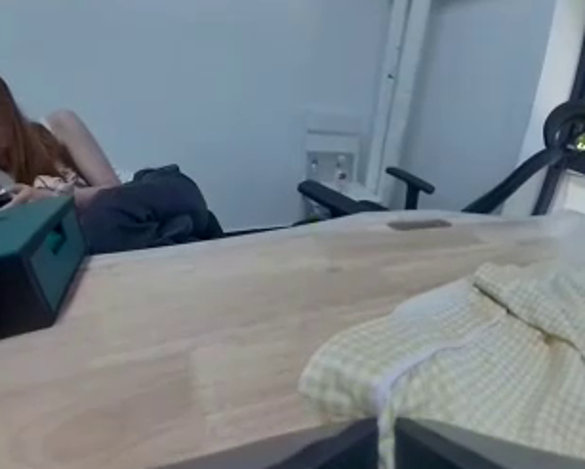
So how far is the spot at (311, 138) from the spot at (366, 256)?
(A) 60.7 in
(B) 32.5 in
(A)
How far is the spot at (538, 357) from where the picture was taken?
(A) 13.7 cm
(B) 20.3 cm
(A)
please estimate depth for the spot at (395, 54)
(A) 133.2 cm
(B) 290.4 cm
(A)
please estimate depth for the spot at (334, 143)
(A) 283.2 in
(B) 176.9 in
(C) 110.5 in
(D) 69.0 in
(D)
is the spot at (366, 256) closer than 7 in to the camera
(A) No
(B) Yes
(A)
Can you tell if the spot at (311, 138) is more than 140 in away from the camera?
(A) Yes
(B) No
(B)
